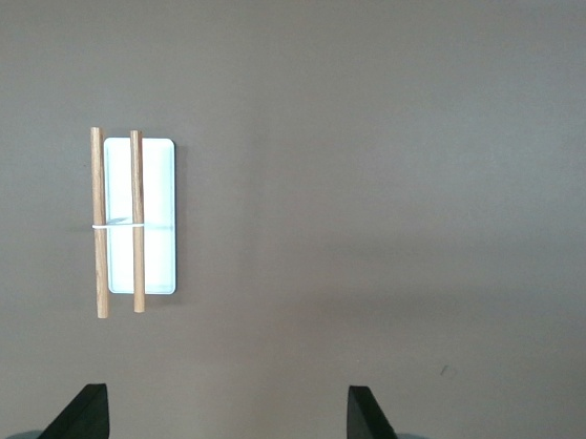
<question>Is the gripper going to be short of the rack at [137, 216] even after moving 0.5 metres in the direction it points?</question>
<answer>Nope.</answer>
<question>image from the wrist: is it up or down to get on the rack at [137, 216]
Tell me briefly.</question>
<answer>It has to go up to point at the rack at [137, 216].</answer>
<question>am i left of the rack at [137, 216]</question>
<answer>Nope.</answer>
